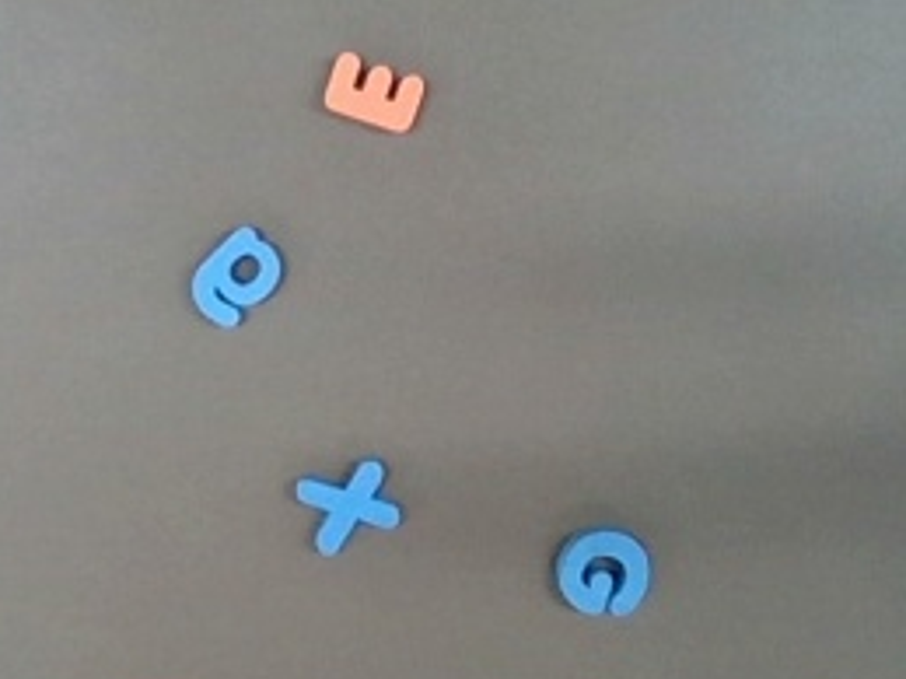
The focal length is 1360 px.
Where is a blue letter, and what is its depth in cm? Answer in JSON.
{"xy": [229, 295], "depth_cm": 48.1}
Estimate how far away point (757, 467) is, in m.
0.493
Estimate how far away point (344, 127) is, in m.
0.480
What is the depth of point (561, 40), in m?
0.475
